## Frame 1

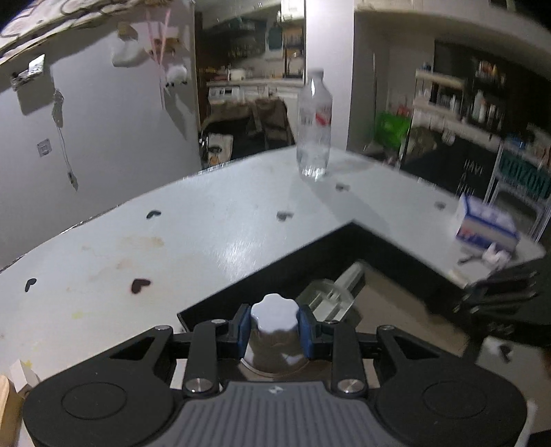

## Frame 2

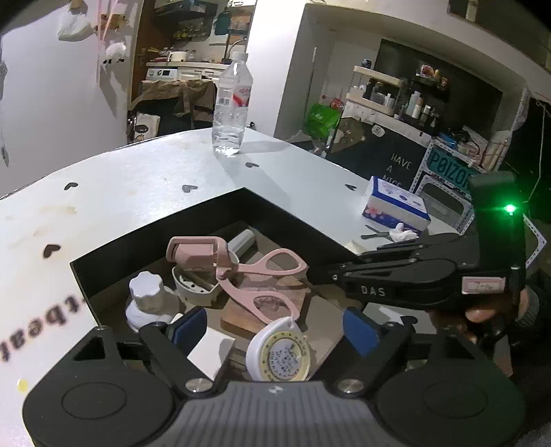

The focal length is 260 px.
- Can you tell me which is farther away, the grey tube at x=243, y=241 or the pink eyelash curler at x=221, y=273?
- the grey tube
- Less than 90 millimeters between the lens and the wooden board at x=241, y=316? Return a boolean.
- false
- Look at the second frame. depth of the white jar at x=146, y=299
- 182 millimeters
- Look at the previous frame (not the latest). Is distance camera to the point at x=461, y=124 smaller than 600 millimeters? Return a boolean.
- false
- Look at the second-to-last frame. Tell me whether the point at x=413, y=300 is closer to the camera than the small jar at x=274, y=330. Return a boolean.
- false
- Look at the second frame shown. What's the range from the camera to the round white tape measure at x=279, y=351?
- 174 millimeters
